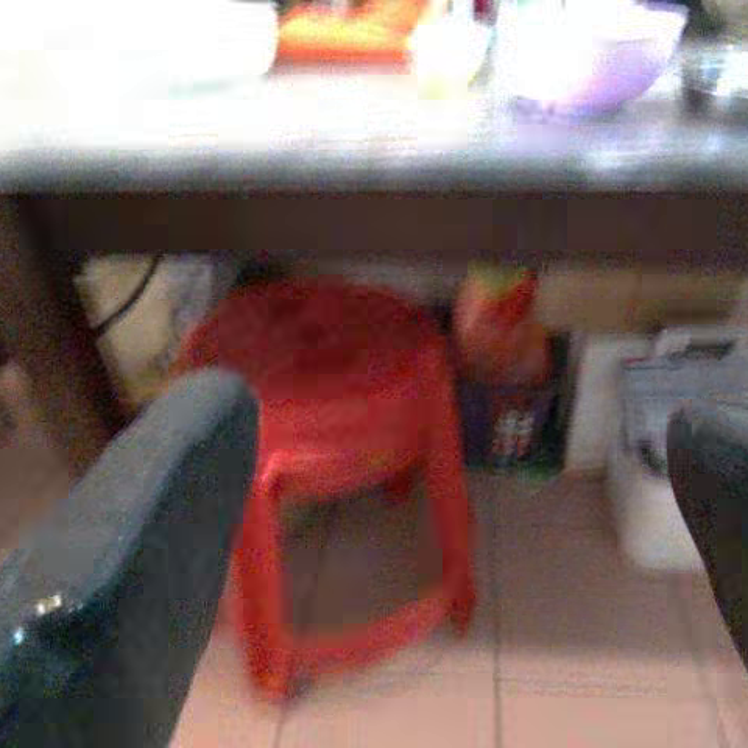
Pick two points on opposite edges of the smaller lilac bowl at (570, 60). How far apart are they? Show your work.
Physical span ≈ 13.3 cm
Edge pixels: (502, 65), (671, 54)
Span in pixels = √((671 − 502)² + (65 − 54)²) = 169 px
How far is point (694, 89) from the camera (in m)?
0.480
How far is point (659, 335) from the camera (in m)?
0.963
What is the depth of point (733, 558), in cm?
8.3
